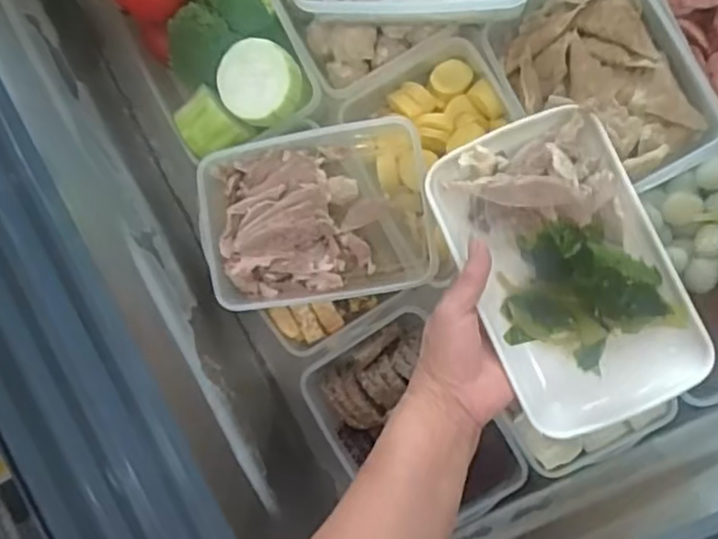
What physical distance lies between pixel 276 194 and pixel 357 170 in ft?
0.230

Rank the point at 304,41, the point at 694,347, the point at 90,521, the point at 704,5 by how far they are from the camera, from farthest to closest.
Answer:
the point at 304,41 > the point at 704,5 > the point at 694,347 > the point at 90,521

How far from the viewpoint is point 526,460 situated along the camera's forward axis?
55.1 cm

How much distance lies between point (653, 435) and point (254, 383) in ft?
1.101

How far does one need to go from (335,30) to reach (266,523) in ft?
1.304

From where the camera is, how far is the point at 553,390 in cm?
45.6

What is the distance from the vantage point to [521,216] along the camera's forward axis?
1.525ft

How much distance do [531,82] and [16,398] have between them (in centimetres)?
43.9

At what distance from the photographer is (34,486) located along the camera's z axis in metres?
0.377

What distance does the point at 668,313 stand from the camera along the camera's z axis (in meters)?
0.458

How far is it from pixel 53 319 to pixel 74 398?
5.1cm

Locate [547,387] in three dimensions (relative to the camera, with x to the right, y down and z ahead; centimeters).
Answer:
(12.8, 8.0, 45.7)

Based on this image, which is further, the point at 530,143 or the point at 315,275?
the point at 315,275

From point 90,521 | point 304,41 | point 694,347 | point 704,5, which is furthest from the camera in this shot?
point 304,41

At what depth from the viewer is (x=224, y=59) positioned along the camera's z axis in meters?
0.537

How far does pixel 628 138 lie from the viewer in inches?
21.02

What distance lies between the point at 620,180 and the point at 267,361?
35.5cm

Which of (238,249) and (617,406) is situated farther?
(238,249)

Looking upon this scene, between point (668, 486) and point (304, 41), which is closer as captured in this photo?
point (668, 486)

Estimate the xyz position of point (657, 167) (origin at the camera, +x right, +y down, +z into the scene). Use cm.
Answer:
(23.5, -8.0, 52.9)

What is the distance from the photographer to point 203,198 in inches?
21.03

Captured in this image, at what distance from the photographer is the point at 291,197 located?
53.7 centimetres

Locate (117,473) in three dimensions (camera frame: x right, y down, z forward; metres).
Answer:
(-0.149, 0.125, 0.414)
